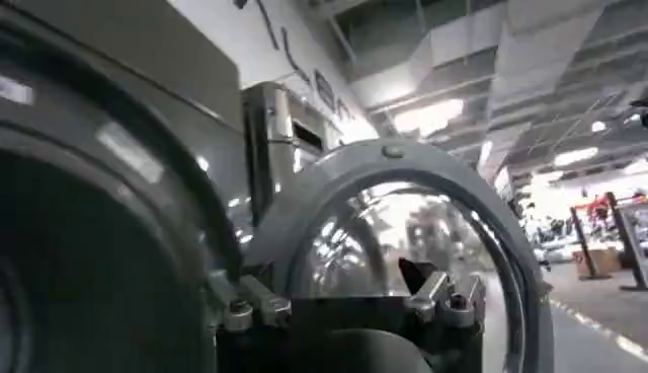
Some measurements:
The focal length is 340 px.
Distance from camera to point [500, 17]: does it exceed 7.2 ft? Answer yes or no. yes
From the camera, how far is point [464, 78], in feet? about 20.9 ft
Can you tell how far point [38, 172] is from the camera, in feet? about 0.9 ft
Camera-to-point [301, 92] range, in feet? about 10.8 ft
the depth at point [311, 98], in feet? about 11.8 ft
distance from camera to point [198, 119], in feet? about 1.4 ft
